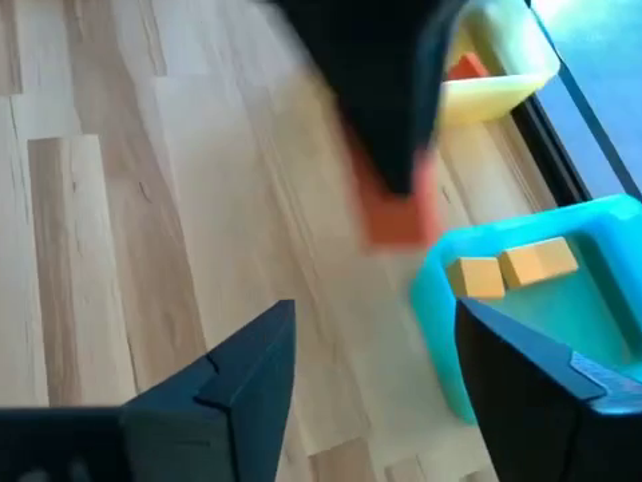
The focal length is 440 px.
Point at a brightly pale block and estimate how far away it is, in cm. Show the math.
Position in the image: (537, 261)
Opposite edges: (532, 244), (543, 280)
Apparent size = √((543 - 532)² + (280 - 244)²) = 38 px
Actual size ≈ 3.0 cm
Distance from the camera = focal length × actual size / apparent size = 440 × 3.0 / 38 = 34.7 cm
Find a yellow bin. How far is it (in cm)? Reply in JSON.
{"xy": [500, 34], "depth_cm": 41.4}
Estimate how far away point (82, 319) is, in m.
0.262
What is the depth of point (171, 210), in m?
0.304
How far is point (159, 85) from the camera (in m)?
0.341
